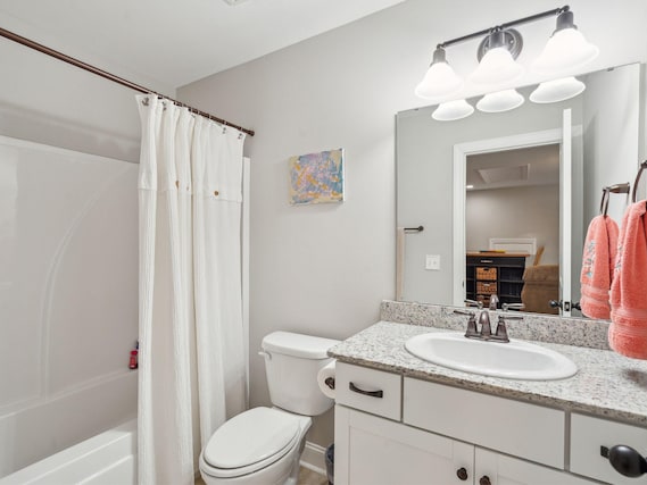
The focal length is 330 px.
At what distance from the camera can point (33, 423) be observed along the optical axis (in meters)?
1.67

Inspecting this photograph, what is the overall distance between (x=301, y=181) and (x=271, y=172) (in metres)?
0.27

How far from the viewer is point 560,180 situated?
1338 mm

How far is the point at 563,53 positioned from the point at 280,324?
1.85 meters

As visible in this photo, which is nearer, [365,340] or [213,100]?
[365,340]

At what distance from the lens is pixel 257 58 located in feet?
7.00

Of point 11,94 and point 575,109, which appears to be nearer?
point 575,109

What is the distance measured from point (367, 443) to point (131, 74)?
8.60ft

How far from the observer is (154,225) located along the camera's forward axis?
4.91 ft

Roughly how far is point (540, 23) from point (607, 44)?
258 millimetres

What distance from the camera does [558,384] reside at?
3.06 feet

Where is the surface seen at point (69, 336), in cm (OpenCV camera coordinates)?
(-146, 54, 188)

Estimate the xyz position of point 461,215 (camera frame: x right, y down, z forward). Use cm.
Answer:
(63, -12, 154)

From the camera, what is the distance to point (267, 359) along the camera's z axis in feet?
5.84

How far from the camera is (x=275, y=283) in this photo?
207 centimetres

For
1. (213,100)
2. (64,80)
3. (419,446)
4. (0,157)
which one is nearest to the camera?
(419,446)

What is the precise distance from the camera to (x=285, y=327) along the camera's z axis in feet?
6.63

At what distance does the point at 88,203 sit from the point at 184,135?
33.1 inches

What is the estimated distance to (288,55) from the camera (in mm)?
2009

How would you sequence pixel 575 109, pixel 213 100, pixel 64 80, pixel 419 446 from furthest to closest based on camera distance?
1. pixel 213 100
2. pixel 64 80
3. pixel 575 109
4. pixel 419 446

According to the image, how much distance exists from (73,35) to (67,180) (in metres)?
0.84

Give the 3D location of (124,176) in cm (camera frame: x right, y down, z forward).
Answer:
(-130, -43, 214)

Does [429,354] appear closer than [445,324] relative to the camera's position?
Yes
